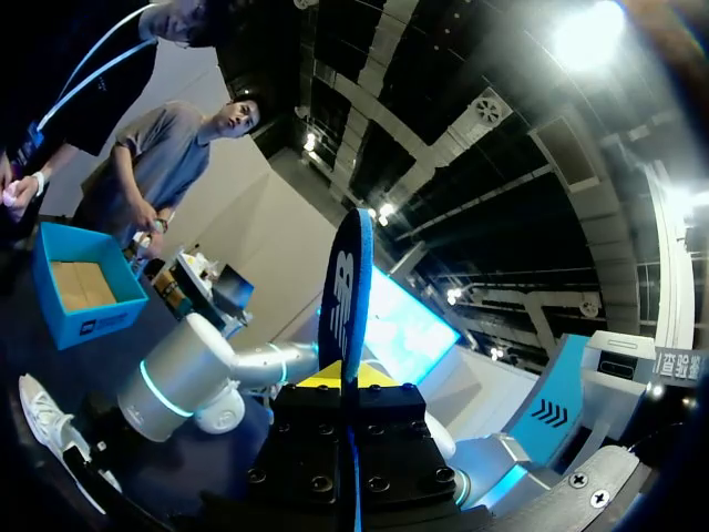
point (499, 104) camera distance (m) = 2.08
point (499, 104) ↔ point (376, 328) distance (m) = 3.24
lens-to-point (450, 205) distance (m) = 4.54
